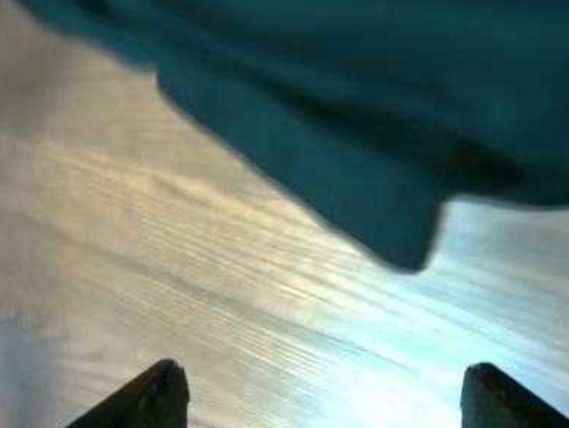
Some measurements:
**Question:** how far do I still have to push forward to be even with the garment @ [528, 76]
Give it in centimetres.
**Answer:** Estimated 15.6 cm.

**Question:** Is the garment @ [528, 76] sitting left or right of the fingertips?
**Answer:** It's right for the garment @ [528, 76].

